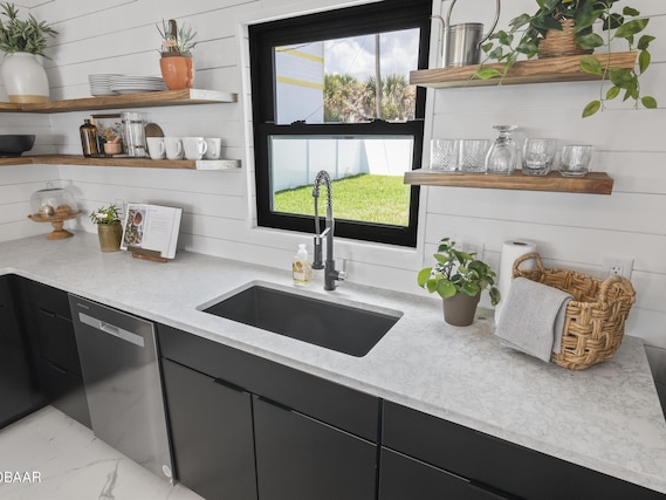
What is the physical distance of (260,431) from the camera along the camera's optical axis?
1.41 meters

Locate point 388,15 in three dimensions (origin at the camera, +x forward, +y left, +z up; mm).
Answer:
(1618, -213, 914)

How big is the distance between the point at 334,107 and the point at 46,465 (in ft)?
7.22

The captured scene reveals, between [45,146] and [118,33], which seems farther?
[45,146]

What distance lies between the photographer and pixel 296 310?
1809 mm

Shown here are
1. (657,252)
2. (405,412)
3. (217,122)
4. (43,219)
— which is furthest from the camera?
(43,219)

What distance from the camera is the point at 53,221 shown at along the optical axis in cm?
259

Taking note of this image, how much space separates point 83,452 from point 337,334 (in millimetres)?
1486

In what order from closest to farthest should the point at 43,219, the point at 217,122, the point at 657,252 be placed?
the point at 657,252 < the point at 217,122 < the point at 43,219

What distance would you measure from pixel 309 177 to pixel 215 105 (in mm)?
576

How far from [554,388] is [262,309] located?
1.20 meters

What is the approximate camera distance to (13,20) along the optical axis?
233 centimetres

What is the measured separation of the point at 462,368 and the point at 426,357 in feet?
0.35

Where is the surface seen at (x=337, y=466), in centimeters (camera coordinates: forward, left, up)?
(127, -1, -66)

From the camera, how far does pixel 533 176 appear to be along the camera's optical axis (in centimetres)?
122

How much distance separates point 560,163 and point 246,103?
135 cm

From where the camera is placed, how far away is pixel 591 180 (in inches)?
44.6

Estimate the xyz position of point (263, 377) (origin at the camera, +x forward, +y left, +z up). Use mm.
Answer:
(1351, 228, -420)

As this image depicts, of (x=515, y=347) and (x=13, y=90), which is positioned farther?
(x=13, y=90)

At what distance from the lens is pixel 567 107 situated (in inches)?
52.2

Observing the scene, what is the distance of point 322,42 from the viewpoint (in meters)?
1.83

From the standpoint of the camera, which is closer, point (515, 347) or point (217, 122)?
point (515, 347)

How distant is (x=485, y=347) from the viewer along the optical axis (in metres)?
1.32
